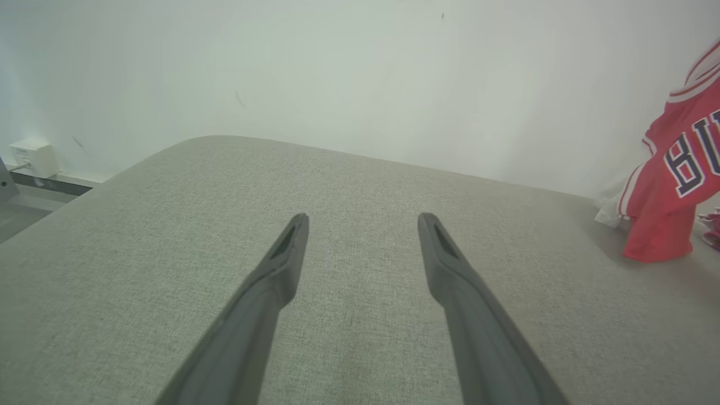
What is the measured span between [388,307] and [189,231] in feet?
0.62

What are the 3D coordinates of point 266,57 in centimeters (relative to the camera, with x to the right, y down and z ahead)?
(-18.9, -28.4, 55.0)

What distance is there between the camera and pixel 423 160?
631 millimetres

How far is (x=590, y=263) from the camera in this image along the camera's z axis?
0.926ft

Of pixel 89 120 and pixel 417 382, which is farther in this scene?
pixel 89 120

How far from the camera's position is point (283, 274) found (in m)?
0.08

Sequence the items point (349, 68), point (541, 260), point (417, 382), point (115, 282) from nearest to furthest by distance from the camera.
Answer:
point (417, 382), point (115, 282), point (541, 260), point (349, 68)

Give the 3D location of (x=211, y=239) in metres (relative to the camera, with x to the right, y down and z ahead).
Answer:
(-0.130, 0.039, 0.239)

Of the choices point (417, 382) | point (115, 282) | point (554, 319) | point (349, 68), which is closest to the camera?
point (417, 382)

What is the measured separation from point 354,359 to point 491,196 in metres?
0.30

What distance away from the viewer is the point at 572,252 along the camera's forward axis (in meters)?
0.29

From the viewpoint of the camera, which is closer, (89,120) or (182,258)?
(182,258)

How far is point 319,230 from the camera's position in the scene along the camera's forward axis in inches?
10.36

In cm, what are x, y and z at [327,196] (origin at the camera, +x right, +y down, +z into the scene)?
(-3.7, 0.1, 31.6)

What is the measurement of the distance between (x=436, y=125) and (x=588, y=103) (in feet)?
1.03

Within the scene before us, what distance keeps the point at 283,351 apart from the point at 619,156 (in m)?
0.79

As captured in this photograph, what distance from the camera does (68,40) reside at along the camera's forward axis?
0.56 m

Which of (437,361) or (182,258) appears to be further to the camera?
(182,258)

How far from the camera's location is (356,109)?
1.924 feet

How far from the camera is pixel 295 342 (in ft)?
0.58

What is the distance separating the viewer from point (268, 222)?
0.27 metres

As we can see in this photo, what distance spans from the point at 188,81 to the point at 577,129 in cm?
85.0

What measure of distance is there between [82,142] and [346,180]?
77.9 centimetres
